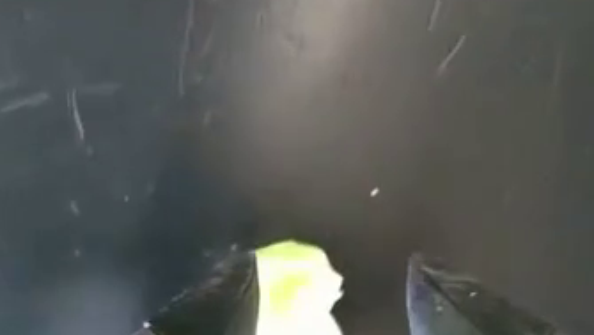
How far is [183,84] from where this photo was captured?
0.455 ft

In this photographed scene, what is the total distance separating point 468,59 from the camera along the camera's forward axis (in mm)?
149

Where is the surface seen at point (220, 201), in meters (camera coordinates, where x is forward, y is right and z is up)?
(0.139, -0.018, -0.008)

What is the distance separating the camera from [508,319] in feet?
0.255

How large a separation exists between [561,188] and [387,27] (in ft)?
0.204

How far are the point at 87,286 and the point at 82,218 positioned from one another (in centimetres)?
1.6

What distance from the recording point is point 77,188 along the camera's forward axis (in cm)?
13.4

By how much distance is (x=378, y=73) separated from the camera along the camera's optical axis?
145 millimetres

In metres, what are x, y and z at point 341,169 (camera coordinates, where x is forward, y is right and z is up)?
(0.143, 0.011, -0.001)

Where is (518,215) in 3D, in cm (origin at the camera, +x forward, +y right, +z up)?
(14.9, 5.7, -1.2)

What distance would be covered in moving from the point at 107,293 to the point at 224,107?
0.052 m

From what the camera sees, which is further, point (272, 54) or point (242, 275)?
point (272, 54)

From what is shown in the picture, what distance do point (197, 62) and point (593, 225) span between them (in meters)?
0.111

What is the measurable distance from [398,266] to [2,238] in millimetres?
95

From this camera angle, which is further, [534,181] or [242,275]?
[534,181]

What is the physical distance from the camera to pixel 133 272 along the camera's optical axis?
0.135 meters

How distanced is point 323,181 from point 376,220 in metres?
0.017

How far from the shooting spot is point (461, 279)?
94 millimetres

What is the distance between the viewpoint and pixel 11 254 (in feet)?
0.431

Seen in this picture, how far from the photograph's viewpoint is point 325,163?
0.468 ft

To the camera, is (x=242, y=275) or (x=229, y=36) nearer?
(x=242, y=275)
